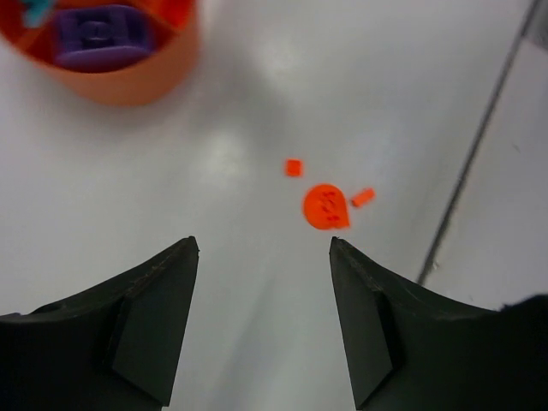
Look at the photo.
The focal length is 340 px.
the spot at pixel (247, 127) observed depth = 33.5 centimetres.
Euclidean distance the spot at pixel (266, 290) to the spot at pixel (223, 54) = 23.9 centimetres.
deeper object, the spot at pixel (140, 322) vs the spot at pixel (258, 342) = The spot at pixel (258, 342).
